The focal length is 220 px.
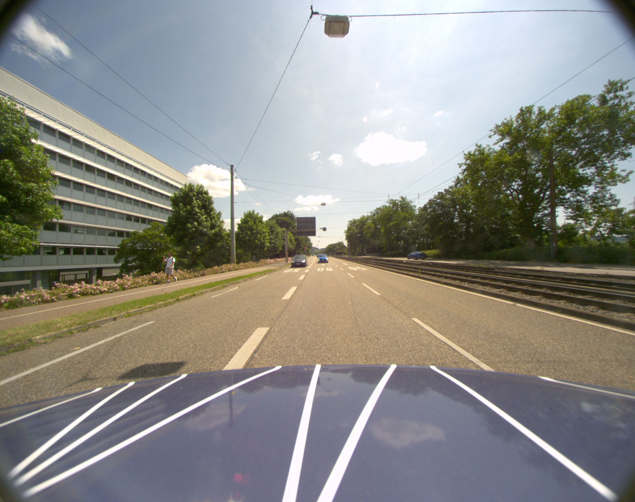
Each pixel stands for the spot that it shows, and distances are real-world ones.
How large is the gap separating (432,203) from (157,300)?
131 ft

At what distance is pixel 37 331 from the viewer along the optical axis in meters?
5.13

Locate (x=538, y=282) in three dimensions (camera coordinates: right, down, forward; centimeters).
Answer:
(995, 133, 1011)

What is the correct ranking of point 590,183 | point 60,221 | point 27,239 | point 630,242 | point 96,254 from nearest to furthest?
point 27,239, point 60,221, point 590,183, point 630,242, point 96,254

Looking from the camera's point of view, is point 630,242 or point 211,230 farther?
point 630,242

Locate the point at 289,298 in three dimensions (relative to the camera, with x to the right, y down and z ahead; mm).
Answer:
(-1099, 1699, 8442)

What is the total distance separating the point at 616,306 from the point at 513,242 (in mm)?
30427

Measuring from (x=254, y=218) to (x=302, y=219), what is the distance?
12100 mm

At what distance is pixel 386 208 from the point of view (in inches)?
2826

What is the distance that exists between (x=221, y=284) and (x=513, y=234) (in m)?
32.2

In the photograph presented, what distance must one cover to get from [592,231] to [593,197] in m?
5.77

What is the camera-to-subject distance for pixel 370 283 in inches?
478

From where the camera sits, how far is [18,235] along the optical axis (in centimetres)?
706

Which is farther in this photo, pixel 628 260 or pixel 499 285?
pixel 628 260

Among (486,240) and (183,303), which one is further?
(486,240)

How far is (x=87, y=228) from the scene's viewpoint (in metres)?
36.4

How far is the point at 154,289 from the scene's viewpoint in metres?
11.9

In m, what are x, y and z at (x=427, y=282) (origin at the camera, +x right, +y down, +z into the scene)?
(5.54, 1.50, 11.32)

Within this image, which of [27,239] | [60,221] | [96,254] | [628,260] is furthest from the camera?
[96,254]

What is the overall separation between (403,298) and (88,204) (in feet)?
161

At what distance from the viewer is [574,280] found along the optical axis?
1066 cm

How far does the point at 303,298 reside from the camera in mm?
8278

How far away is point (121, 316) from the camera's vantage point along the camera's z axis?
20.9 feet
